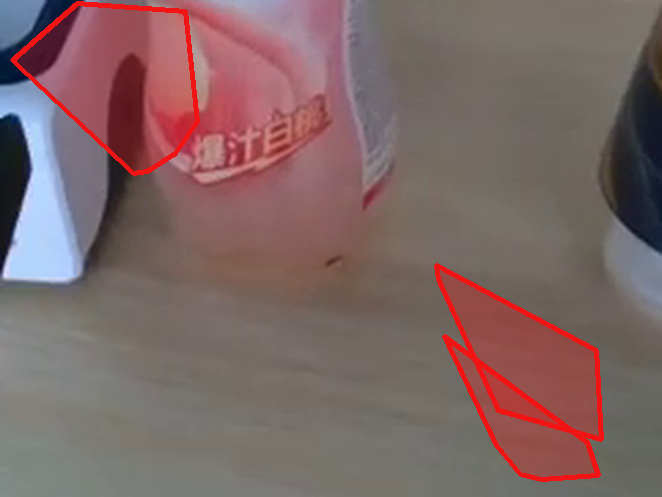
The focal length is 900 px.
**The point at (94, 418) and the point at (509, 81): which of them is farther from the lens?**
The point at (509, 81).

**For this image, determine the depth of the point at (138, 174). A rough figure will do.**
11 inches.

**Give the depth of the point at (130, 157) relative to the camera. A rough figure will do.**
11 inches.

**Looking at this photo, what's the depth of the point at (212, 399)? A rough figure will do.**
9 inches.

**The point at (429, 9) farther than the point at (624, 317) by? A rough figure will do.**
4 inches.

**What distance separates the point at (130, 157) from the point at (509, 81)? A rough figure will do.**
5 inches.

